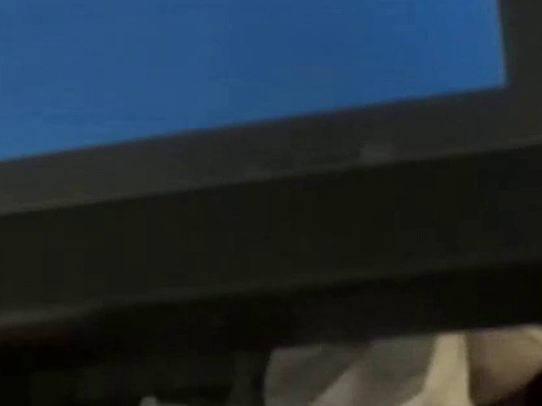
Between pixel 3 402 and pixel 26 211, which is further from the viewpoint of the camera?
pixel 3 402

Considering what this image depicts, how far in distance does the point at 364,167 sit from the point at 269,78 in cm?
1.8

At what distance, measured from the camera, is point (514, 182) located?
0.103 metres

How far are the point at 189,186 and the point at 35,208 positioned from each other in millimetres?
21

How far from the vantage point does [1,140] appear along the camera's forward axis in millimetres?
125

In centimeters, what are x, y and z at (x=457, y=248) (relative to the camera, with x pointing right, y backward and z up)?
(2.0, -10.2, -0.5)

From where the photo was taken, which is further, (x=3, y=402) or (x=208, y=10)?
(x=3, y=402)

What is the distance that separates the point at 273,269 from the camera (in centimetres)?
10.7

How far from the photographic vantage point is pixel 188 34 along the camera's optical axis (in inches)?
4.87

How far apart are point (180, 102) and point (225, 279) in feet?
0.081

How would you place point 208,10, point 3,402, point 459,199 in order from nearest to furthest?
point 459,199 < point 208,10 < point 3,402

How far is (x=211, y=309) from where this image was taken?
4.34 inches

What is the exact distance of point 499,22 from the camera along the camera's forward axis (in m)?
0.112

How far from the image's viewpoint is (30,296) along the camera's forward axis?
11.4 cm

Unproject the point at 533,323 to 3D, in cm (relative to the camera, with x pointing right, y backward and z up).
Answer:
(3.0, -10.7, -1.4)

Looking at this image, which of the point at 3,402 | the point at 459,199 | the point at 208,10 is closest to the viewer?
the point at 459,199

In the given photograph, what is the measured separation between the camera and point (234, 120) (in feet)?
0.381

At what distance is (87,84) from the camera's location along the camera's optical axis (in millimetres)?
125

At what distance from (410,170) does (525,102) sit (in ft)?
0.047

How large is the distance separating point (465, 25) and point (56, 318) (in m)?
0.060

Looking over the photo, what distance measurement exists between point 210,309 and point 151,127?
0.081ft

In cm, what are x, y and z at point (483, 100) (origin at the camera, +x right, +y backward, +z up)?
(2.4, -10.8, 1.1)
